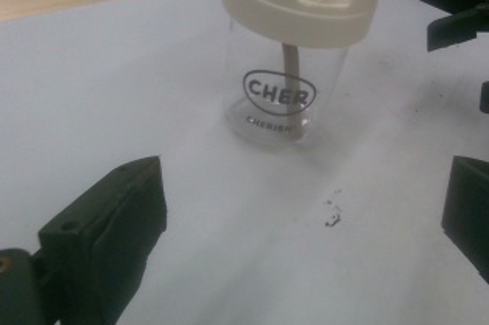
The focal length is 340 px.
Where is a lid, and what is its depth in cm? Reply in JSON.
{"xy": [306, 5], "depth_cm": 15.1}
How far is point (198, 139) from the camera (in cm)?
22.9
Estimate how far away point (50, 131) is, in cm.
21.0
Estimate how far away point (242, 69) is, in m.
0.196
